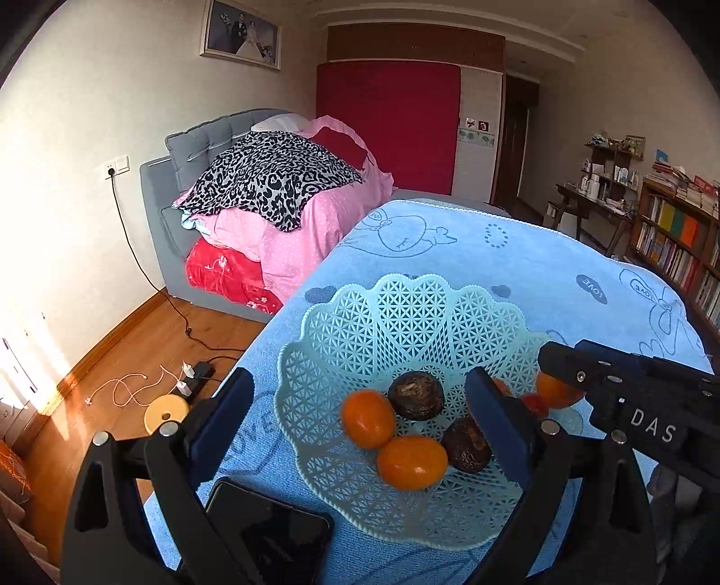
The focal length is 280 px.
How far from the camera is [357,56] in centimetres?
269.3

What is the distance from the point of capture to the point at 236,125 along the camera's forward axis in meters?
1.510

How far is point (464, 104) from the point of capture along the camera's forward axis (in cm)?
270.9

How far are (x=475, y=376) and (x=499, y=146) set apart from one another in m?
3.938

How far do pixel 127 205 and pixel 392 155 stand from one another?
2.909 metres

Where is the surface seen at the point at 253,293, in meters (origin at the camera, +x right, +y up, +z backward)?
(-0.493, 0.007, -1.249)

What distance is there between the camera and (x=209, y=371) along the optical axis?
1.055m

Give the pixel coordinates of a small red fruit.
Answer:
(533, 402)

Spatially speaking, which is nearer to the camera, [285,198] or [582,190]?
[285,198]

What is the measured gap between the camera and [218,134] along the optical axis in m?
1.365

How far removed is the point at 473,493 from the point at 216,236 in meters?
1.396

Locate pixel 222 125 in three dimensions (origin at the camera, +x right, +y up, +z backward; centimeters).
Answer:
(-86.4, 108.8, -138.6)

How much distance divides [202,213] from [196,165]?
34.7 cm

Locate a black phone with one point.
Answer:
(269, 535)

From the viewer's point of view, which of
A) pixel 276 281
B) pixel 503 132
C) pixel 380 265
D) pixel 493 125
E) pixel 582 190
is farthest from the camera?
pixel 503 132

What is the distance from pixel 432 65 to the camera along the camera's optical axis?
2.397m

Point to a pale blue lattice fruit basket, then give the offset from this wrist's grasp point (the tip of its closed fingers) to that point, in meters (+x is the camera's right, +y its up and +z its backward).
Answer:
(405, 315), offset (0.043, 0.016, -0.115)

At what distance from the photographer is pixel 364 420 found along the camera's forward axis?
155 mm

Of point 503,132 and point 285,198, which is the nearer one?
point 285,198

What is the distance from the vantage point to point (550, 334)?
0.869ft

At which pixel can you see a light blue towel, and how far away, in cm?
(540, 269), 38.3 cm
